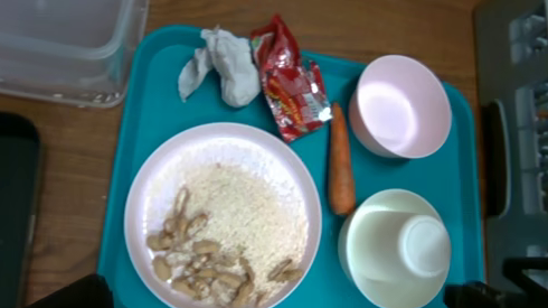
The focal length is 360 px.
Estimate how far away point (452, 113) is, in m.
0.476
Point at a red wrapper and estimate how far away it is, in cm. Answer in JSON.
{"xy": [292, 82], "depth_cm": 39.9}
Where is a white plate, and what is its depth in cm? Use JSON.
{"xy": [235, 143], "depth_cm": 37.1}
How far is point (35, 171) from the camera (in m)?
0.311
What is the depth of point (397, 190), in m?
0.368
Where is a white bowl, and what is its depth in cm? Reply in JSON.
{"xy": [399, 108], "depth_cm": 44.3}
